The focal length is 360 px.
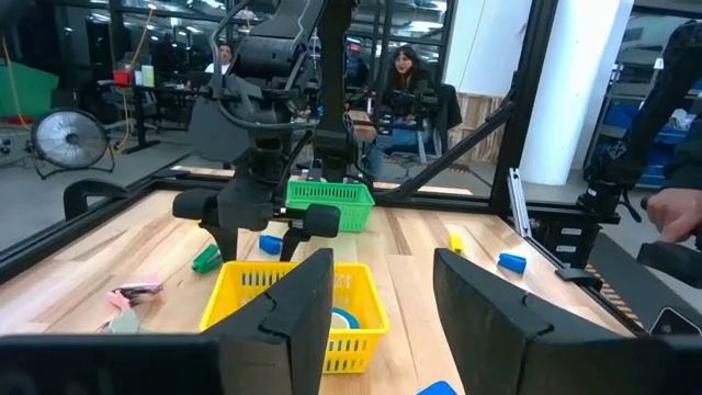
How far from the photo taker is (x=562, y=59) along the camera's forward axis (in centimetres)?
331.8

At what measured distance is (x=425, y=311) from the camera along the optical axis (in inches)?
16.85

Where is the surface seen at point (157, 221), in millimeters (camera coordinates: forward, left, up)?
(586, 325, -33)

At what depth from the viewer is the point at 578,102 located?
338.2 centimetres

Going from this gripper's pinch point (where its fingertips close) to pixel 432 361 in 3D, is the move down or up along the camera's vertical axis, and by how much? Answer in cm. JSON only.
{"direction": "down", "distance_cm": 14.0}

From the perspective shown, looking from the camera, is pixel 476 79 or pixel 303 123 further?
pixel 476 79

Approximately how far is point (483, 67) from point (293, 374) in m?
4.879

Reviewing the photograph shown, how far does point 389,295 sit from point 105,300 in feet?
1.064

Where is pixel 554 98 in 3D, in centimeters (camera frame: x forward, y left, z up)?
(340.1, -193.8, 99.2)

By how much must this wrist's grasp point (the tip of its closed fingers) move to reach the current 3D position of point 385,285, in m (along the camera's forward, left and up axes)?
(0.362, -0.032, -0.093)

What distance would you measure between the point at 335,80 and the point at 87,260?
45.8cm

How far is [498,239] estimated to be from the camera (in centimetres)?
65.3

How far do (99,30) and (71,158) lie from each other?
6.372 feet

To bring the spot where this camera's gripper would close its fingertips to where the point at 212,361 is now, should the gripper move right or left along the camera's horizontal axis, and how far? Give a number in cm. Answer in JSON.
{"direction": "left", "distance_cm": 2.4}

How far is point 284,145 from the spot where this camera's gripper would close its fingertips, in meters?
0.282

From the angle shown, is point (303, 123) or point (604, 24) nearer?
point (303, 123)

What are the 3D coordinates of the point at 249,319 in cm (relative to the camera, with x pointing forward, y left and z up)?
(6.3, 1.8, -2.1)

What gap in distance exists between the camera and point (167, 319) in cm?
36.8

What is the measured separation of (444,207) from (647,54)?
5028 millimetres

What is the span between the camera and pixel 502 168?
74.5cm

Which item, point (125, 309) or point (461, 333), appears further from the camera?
point (125, 309)

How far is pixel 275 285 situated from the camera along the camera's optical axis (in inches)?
3.08

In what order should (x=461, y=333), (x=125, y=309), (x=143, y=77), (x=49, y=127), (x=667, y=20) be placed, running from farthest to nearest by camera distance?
(x=667, y=20) > (x=143, y=77) > (x=49, y=127) > (x=125, y=309) > (x=461, y=333)

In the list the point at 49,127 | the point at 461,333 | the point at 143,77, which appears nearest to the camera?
the point at 461,333

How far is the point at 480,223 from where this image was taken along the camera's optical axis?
2.375 feet

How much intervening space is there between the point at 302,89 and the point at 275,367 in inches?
13.50

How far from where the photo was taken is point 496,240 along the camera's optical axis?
0.647m
